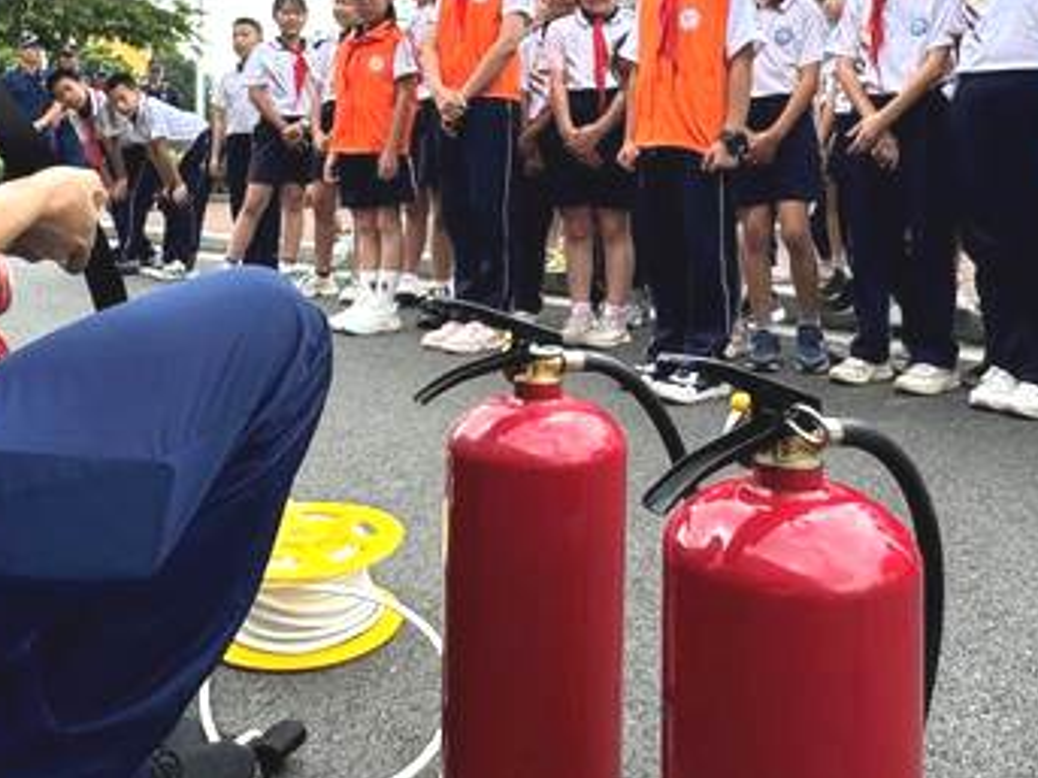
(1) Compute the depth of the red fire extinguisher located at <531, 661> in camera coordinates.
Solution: 977mm
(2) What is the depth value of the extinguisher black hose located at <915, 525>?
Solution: 889mm
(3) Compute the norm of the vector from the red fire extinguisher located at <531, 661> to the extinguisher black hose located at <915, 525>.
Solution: 273mm
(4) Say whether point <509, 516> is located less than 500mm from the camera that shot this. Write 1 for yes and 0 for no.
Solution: 0
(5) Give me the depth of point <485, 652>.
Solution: 985mm
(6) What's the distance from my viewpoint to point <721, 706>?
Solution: 803mm
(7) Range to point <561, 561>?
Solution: 980mm
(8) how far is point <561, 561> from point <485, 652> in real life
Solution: 80mm
